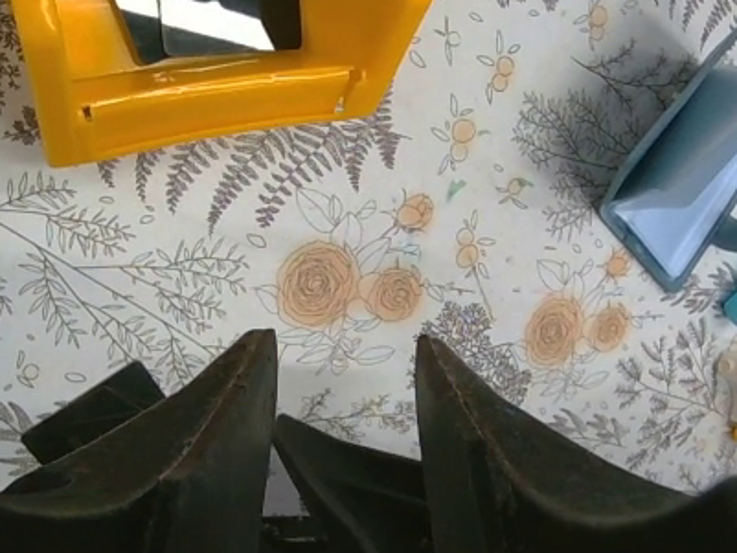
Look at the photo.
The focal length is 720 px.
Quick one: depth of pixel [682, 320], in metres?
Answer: 0.444 metres
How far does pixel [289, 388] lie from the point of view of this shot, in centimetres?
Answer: 32.7 centimetres
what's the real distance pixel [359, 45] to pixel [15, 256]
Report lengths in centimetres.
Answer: 14.6 centimetres
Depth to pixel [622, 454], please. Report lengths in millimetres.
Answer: 450 millimetres
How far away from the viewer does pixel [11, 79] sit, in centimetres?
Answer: 24.3 centimetres
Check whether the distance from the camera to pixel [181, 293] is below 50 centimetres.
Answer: Yes
